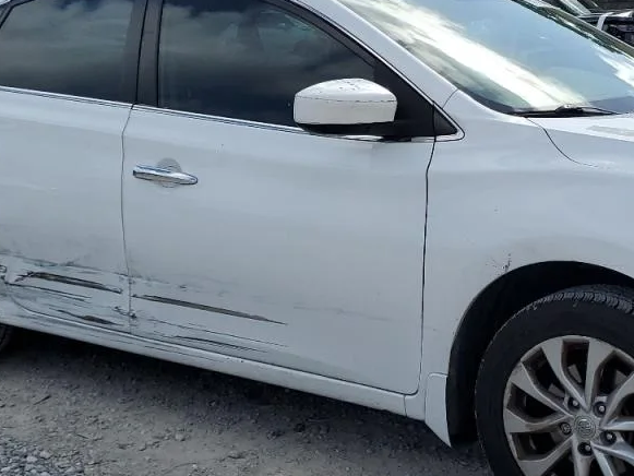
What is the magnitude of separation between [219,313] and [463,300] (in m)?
0.99

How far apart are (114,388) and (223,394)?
0.48m

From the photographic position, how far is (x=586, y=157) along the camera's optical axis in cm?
304

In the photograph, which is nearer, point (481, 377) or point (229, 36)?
point (481, 377)

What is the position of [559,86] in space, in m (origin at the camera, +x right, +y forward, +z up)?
(0.80, 3.60, 0.50)

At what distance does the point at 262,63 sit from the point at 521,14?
104 cm

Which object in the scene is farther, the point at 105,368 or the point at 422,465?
the point at 105,368

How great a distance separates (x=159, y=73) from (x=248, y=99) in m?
0.44

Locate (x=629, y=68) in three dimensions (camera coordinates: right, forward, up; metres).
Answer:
(1.17, 4.06, 0.64)

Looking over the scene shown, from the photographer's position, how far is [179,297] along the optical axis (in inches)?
156

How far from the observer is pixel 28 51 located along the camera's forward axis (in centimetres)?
460

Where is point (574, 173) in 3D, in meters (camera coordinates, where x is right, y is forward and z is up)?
(0.72, 3.03, 0.18)

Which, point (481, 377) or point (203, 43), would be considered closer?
point (481, 377)

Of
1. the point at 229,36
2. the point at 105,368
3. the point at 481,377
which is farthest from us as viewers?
the point at 105,368

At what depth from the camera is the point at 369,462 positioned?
3.83 meters

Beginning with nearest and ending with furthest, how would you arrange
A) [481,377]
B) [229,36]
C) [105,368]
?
[481,377]
[229,36]
[105,368]

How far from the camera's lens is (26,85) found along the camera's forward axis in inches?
179

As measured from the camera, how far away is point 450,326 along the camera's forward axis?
10.7 ft

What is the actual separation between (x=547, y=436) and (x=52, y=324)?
2.18m

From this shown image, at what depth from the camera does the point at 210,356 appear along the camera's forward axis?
3955mm

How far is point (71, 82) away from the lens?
4374 mm

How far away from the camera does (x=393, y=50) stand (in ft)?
11.5

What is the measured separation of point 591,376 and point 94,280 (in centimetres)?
202
